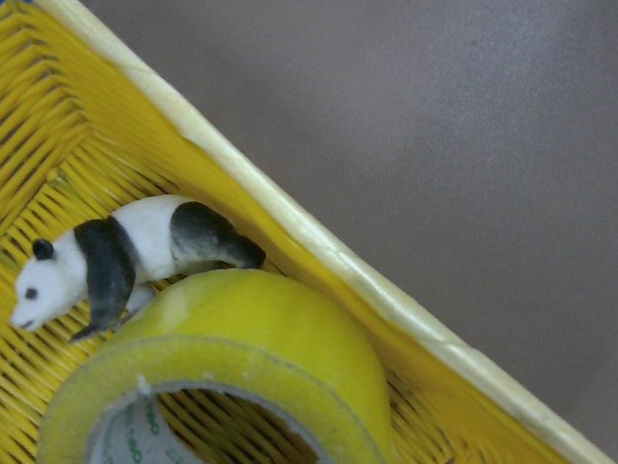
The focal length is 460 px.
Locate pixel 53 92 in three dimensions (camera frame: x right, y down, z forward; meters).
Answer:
(-0.104, -0.057, 0.186)

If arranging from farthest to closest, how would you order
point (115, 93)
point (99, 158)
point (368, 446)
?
point (99, 158) > point (115, 93) > point (368, 446)

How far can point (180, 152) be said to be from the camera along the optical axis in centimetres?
16.2

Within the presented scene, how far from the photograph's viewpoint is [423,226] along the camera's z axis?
211 mm

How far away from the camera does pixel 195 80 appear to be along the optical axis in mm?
217

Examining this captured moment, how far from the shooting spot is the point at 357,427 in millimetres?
125

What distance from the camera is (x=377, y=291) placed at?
0.14 metres

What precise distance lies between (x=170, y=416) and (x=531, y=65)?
0.23 meters

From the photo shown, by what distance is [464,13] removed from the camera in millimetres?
214

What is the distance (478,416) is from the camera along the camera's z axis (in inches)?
6.16

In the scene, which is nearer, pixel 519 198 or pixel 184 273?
pixel 184 273

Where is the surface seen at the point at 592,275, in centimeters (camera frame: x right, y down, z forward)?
(12.9, 2.0, 20.9)

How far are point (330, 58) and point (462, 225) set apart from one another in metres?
0.10

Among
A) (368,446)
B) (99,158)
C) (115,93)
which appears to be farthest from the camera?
(99,158)

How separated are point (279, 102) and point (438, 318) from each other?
4.89 inches

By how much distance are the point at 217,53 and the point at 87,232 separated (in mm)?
104

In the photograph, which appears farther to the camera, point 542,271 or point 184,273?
point 542,271

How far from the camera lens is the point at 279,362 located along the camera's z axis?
0.13 metres

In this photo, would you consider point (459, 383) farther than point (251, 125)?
No

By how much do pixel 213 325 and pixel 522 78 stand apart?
7.05 inches

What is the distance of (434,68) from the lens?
0.701 feet

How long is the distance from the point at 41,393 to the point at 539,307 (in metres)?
0.23

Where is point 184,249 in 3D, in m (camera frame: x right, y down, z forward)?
(-0.046, 0.006, 0.171)
